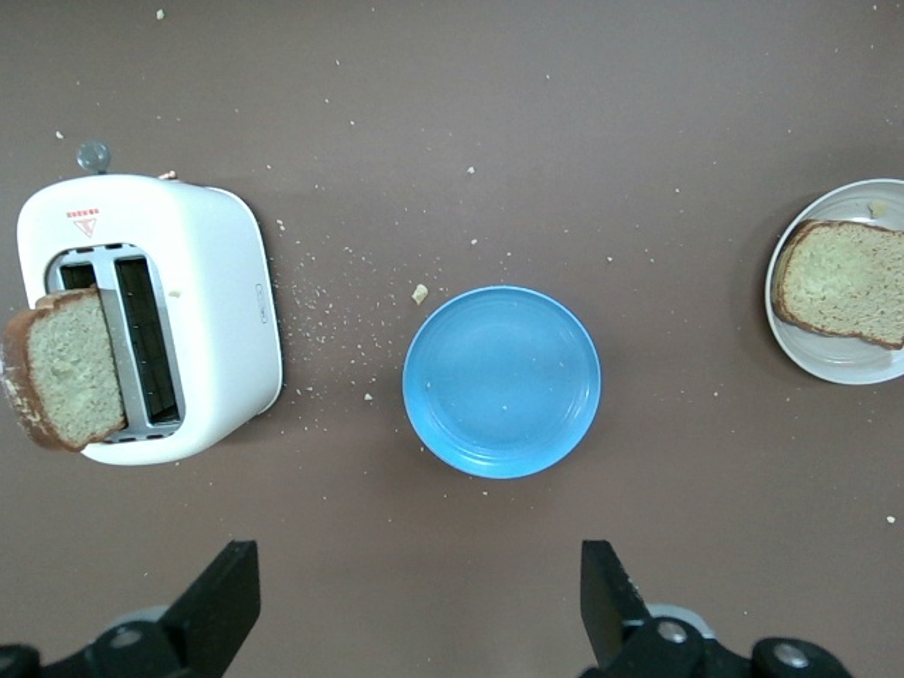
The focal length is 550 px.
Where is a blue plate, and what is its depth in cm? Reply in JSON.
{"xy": [500, 377], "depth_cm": 56.3}
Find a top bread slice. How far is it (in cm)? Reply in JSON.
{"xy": [839, 269], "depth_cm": 52.2}
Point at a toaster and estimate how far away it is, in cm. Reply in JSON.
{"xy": [171, 250], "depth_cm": 39.5}
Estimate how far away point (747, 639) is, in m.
0.614
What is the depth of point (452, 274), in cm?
55.3
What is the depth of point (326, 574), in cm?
61.2
